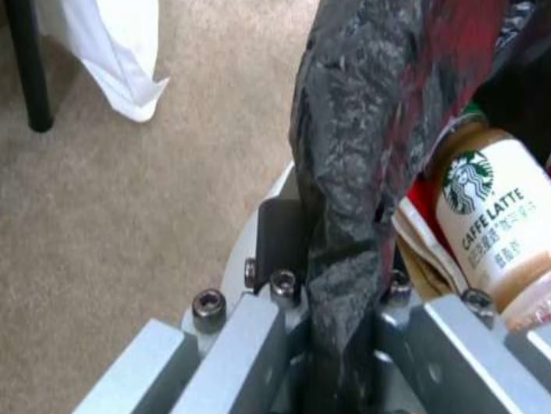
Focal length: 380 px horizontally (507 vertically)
<question>how far away is the bag at x=375, y=147 from the camera in this shot
Round it.</question>
<answer>I'd estimate 0.09 m.</answer>
<question>If I drew a straight line from the bag at x=375, y=147 to the point at x=431, y=242, how long would it be? Round it.</question>
<answer>0.11 m</answer>
<question>Along the viewing direction, how far away is the point at x=288, y=349? Round it.</question>
<answer>About 0.09 m.</answer>
